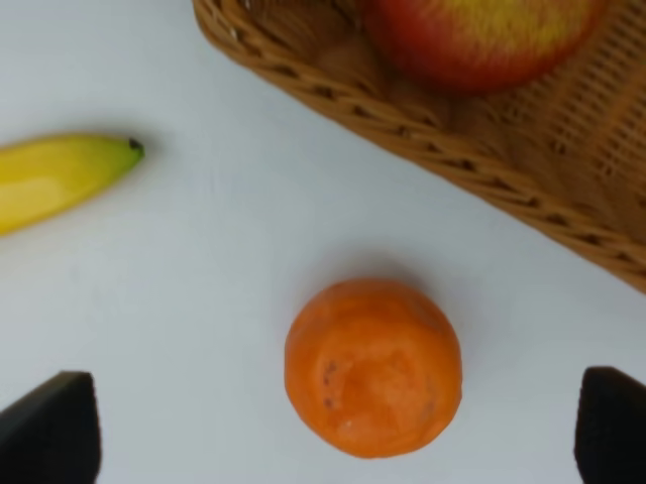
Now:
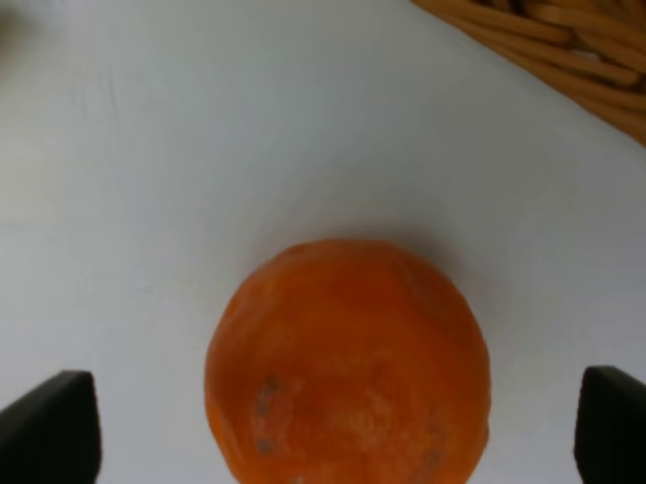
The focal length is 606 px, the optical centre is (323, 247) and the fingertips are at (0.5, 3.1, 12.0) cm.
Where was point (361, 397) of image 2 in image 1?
[386, 373]
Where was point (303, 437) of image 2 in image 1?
[351, 397]
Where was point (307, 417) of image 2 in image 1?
[353, 385]
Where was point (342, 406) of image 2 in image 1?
[375, 378]
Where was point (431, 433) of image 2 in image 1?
[428, 392]
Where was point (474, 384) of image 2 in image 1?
[451, 362]
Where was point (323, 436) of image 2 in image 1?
[363, 396]
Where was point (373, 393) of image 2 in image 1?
[393, 370]
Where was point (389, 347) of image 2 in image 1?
[401, 343]
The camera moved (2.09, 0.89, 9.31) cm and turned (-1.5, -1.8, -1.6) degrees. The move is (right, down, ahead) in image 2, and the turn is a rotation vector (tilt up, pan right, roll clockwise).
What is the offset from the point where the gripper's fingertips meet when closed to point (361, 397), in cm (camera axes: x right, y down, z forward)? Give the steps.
Same point in image 1: (386, 373)
Lens distortion: small
Without the rotation = (386, 373) rotated by (1.5, 1.8, 1.6) degrees = (402, 359)
Parallax in x = 402 - 361 = 41 px
Pixels from centre = 402 - 323 = 79 px
Depth = (focal length * move right - pixels from centre * move ahead) / parallax = (606 * 2.09 - 79 * 9.31) / 41 = (1266.54 - 735.49) / 41 = 531.05 / 41 = 13.0 cm
Right of the camera = (x - centre x) * depth / focal length = (361 - 323) * 13.0 / 606 = 0.8 cm
Down from the camera = (y - centre y) * depth / focal length = (397 - 247) * 13.0 / 606 = 3.2 cm
Offset = (right, down, depth) - fingertips = (0.8, 3.2, 13.0) - (0.5, 3.1, 12.0) = (0.3, 0.1, 1.0) cm
Is that point where the fingertips would close? maybe
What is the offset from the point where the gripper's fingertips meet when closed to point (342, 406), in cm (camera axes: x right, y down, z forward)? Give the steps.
Same point in image 1: (375, 378)
Lens distortion: small
Without the rotation = (375, 378) rotated by (1.5, 1.8, 1.6) degrees = (390, 364)
Parallax in x = 390 - 342 = 48 px
Pixels from centre = 390 - 323 = 67 px
Depth = (focal length * move right - pixels from centre * move ahead) / parallax = (606 * 2.09 - 67 * 9.31) / 48 = (1266.54 - 623.77) / 48 = 642.77 / 48 = 13.4 cm
Right of the camera = (x - centre x) * depth / focal length = (342 - 323) * 13.4 / 606 = 0.4 cm
Down from the camera = (y - centre y) * depth / focal length = (406 - 247) * 13.4 / 606 = 3.5 cm
Offset = (right, down, depth) - fingertips = (0.4, 3.5, 13.4) - (0.5, 3.1, 12.0) = (-0.1, 0.4, 1.4) cm
Is that point where the fingertips would close? maybe
